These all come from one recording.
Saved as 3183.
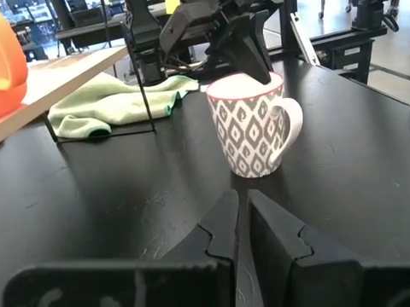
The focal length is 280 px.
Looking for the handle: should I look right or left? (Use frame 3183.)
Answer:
right
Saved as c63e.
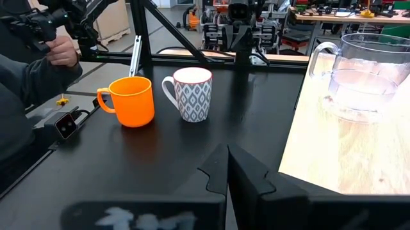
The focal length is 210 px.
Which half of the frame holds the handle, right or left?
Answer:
left
